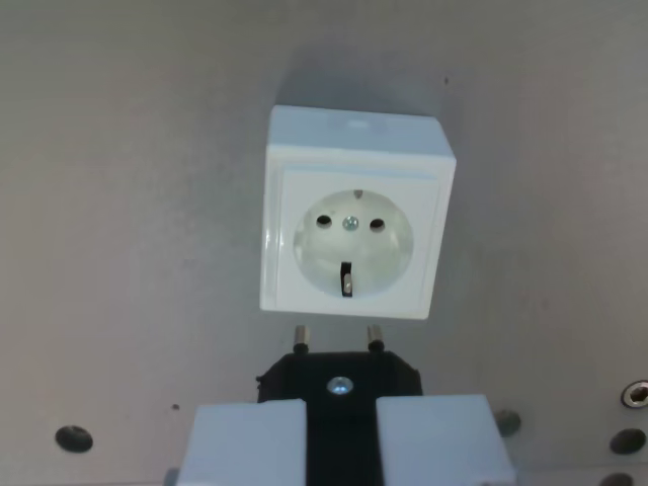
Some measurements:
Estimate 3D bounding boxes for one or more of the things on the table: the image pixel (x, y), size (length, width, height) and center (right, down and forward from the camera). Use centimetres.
white power socket: [355, 204]; [6.1, 5.9, 5.1]; [0.9, -1.3, 22.2] cm

